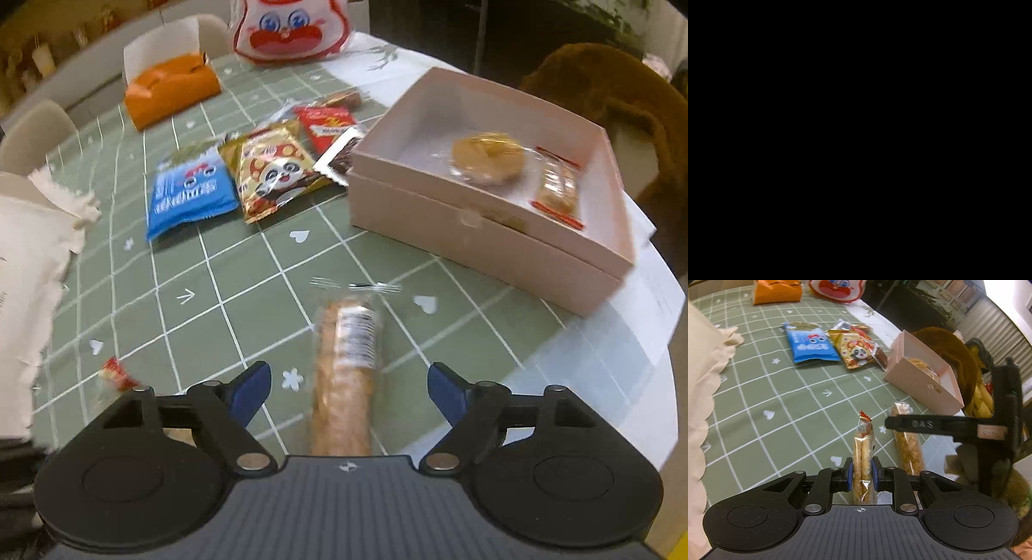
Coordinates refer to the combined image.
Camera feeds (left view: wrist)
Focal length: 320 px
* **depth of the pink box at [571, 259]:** 6.5 inches
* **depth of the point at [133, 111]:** 14.2 inches
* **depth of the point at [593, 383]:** 6.6 inches
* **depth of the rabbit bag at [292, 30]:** 15.6 inches
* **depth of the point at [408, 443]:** 6.5 inches
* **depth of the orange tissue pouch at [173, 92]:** 14.7 inches
